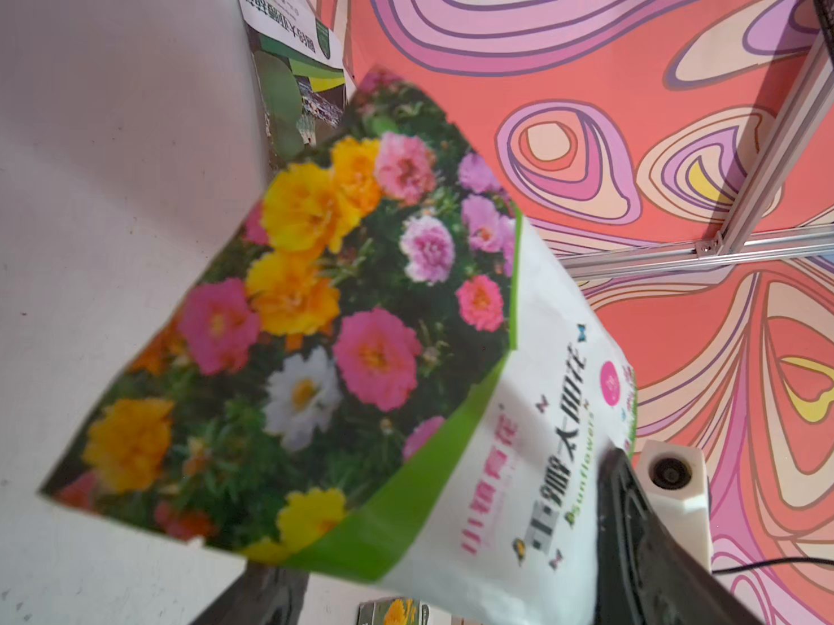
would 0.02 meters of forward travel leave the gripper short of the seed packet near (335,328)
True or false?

False.

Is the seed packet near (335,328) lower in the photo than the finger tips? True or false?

False.

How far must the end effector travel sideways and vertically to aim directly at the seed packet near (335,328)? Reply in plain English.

0.027 meters to the left and 0.054 meters up, then it's aligned.

